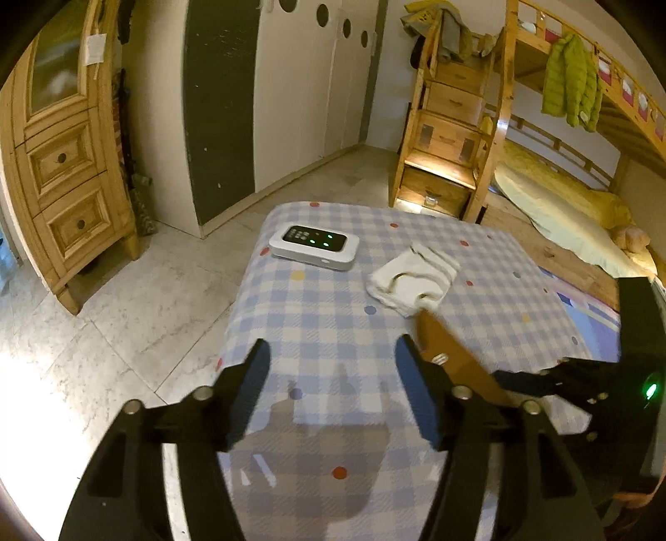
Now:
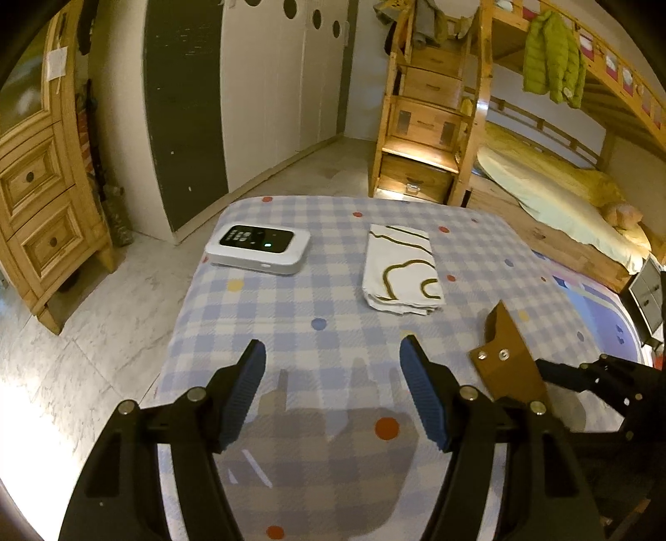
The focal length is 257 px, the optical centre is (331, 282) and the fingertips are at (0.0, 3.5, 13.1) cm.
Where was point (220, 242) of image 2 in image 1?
[283, 238]
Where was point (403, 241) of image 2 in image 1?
[431, 251]
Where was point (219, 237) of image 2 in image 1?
[281, 234]
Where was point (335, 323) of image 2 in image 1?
[383, 311]
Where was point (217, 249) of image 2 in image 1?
[281, 243]
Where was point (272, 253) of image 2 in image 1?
[330, 251]
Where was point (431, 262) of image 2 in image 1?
[453, 270]
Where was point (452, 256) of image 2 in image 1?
[470, 266]
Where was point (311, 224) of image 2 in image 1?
[356, 230]
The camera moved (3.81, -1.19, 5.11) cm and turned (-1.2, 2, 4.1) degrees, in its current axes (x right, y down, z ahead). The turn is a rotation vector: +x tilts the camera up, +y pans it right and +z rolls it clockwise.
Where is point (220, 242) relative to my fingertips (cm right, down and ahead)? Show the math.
Match in image 1: (283, 238)
Lens distortion: too large to triangulate
Estimated depth ≈ 22.6 cm
Right of the camera ≈ -10.6 cm
Down from the camera ≈ -3.8 cm
Offset = (right, down, depth) - fingertips = (-10.6, -3.8, 22.6) - (0.0, 3.5, 13.1) = (-10.6, -7.3, 9.5) cm
Between the fingers? no
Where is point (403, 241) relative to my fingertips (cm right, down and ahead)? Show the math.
Match in image 1: (431, 251)
Lens distortion: too large to triangulate
Estimated depth ≈ 25.9 cm
Right of the camera ≈ 7.5 cm
Down from the camera ≈ -4.2 cm
Offset = (right, down, depth) - fingertips = (7.5, -4.2, 25.9) - (0.0, 3.5, 13.1) = (7.5, -7.7, 12.8) cm
Between the fingers? no
